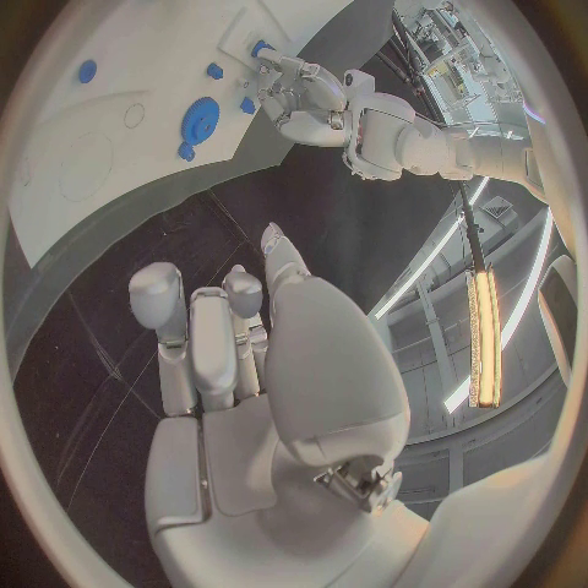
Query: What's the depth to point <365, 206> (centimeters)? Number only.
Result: 97
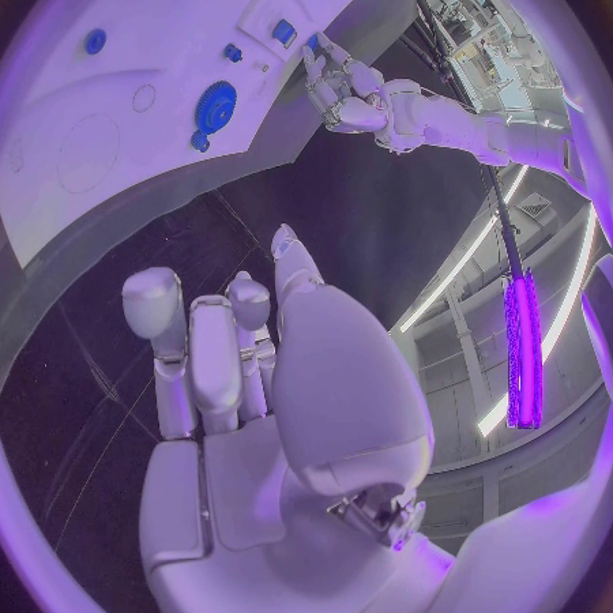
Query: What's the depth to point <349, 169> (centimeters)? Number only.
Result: 90
